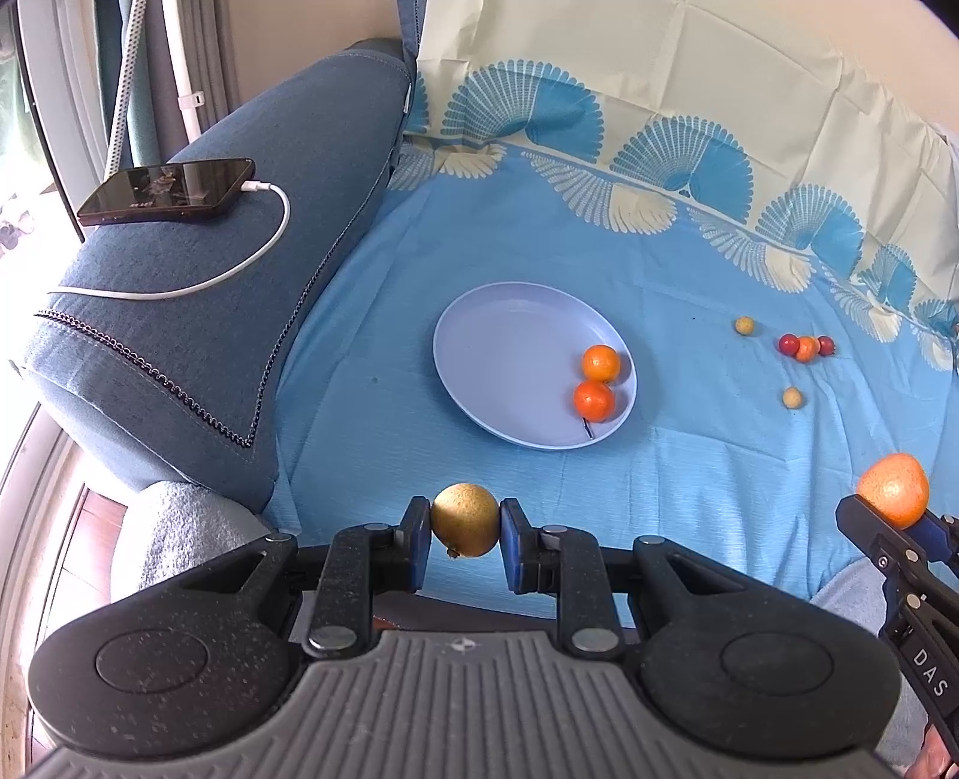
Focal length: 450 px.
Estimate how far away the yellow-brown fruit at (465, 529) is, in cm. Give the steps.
Actual size: about 2.3 cm
Endpoints: (465, 483), (465, 557)
Size in pixels = 557 - 483 = 74 px
Depth = focal length * actual size / size in pixels = 450 * 2.3 / 74 = 14.0 cm
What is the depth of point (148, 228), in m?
0.245
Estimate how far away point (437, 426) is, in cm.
37.0
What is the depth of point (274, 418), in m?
0.347
